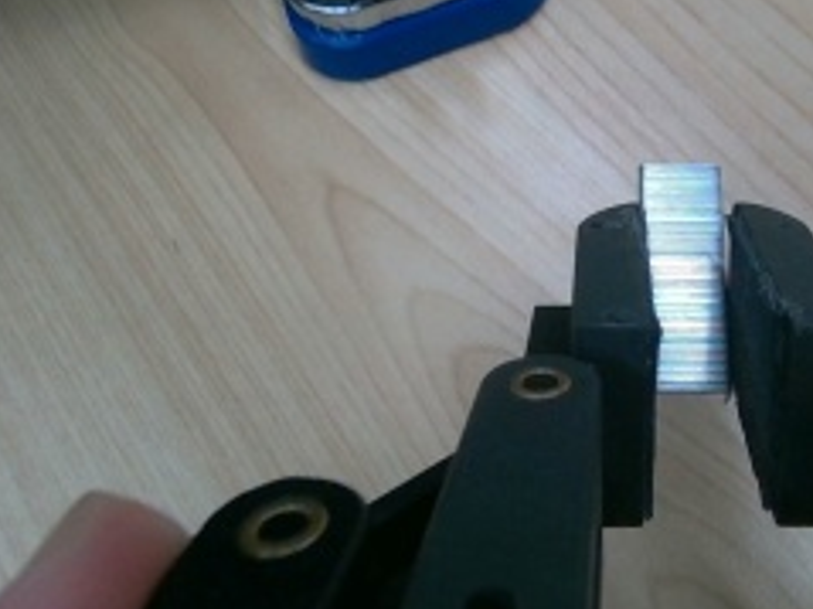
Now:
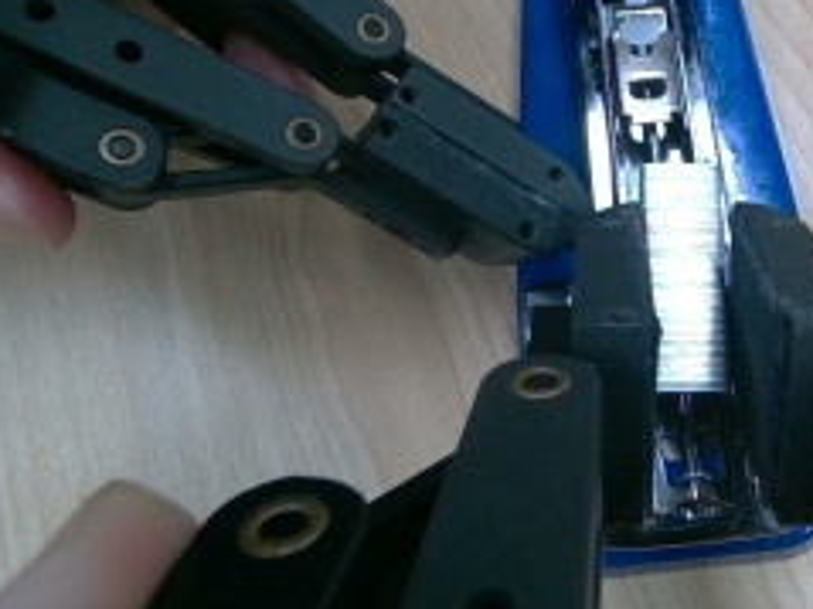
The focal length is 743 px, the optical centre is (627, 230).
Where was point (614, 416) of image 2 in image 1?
on the gripper
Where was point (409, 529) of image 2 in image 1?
on the gripper
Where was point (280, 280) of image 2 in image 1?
out of view
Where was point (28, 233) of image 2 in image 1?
out of view
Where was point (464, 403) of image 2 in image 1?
[238, 17]
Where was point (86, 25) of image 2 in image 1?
out of view
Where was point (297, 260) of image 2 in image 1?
out of view
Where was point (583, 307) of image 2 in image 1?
on the gripper
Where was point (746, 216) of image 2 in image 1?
on the gripper
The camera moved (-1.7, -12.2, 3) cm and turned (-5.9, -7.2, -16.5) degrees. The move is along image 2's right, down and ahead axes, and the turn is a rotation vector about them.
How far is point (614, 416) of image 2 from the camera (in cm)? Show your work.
In image 1: it moves with the camera, so can't triangulate
Estimated depth ≈ 7.4 cm
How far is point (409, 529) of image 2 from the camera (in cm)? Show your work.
In image 1: it moves with the camera, so can't triangulate
Estimated depth ≈ 6.4 cm
